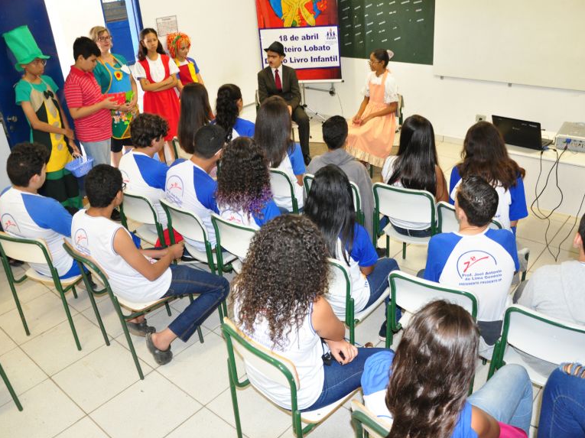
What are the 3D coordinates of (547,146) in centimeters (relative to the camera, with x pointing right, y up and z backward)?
(221, 63, -440)

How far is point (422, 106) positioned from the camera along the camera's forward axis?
6492 millimetres

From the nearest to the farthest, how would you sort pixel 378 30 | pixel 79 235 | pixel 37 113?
pixel 79 235, pixel 37 113, pixel 378 30

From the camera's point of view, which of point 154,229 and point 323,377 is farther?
point 154,229

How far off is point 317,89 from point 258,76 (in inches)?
66.0

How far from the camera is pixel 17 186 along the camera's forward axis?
3.16 metres

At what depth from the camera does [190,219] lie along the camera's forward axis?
10.3 ft

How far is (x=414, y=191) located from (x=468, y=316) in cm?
168

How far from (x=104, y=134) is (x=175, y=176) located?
1.90 metres

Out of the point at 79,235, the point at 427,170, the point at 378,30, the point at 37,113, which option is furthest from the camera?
the point at 378,30

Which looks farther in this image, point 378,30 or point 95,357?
point 378,30

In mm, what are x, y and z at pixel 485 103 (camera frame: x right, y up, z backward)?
(2239, 1336, -5883)

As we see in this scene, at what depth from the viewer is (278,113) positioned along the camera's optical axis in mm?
3898

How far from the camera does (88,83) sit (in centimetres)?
461

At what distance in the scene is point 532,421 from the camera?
2572 mm

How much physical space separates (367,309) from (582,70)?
12.6ft

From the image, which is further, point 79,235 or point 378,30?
point 378,30

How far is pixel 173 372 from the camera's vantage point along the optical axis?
10.1ft

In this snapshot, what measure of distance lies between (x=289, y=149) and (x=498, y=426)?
9.14 ft

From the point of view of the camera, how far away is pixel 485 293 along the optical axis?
2403mm

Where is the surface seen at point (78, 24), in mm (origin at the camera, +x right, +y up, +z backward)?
(-2479, 2257, -5880)

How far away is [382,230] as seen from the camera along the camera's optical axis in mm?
3782

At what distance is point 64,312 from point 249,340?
2293mm
